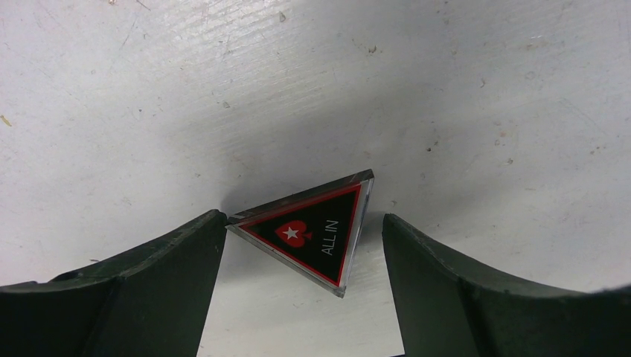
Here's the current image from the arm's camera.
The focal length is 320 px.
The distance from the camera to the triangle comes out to 0.15 m.
